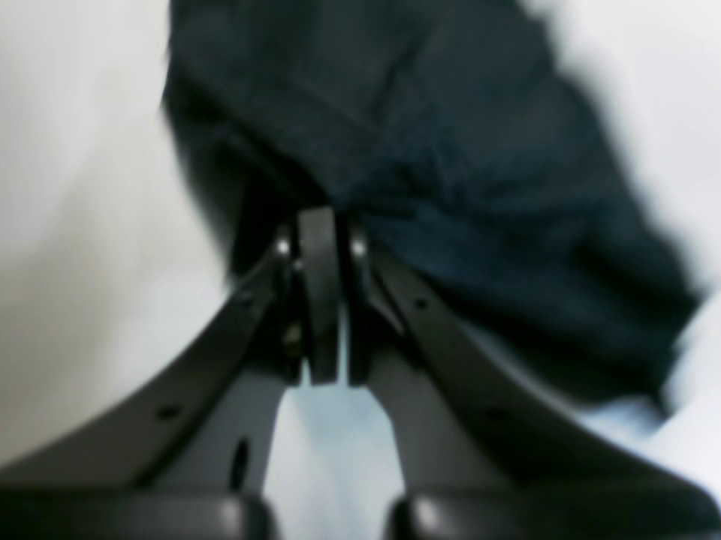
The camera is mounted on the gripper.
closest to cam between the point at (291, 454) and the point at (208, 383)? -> The point at (208, 383)
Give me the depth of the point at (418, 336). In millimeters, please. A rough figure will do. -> 74 millimeters
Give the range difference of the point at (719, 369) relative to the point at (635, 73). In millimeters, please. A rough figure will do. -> -68 millimeters
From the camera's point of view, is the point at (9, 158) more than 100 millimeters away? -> Yes
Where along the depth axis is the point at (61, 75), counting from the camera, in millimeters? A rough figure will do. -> 227 millimeters
